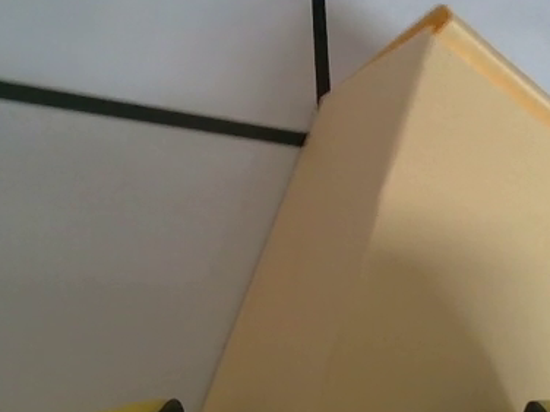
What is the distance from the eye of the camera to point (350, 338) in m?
0.08

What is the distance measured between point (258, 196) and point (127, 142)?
0.03 m

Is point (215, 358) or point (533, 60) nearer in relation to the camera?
point (215, 358)

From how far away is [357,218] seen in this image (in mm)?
92

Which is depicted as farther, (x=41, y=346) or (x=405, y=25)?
(x=405, y=25)

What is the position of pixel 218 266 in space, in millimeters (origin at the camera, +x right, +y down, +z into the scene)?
(-11, 12, 119)

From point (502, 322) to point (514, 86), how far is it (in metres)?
0.04

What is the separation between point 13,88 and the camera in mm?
111

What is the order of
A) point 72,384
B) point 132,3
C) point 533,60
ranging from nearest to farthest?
point 72,384
point 132,3
point 533,60

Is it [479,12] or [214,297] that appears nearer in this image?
[214,297]

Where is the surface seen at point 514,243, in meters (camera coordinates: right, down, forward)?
(0.043, 0.007, 0.099)

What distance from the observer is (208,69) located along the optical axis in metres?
0.13

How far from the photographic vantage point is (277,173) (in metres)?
0.13

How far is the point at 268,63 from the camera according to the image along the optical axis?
0.447 feet

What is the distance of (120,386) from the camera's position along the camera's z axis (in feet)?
0.35

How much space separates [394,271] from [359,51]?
8.1 cm

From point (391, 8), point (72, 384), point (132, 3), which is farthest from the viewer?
point (391, 8)

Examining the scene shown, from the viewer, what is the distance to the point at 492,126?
0.10 m

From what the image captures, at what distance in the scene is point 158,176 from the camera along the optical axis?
4.65 inches

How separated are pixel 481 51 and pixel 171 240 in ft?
0.23

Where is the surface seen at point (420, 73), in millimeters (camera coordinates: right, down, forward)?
(25, -23, 98)

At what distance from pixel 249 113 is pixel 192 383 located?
5.9 centimetres
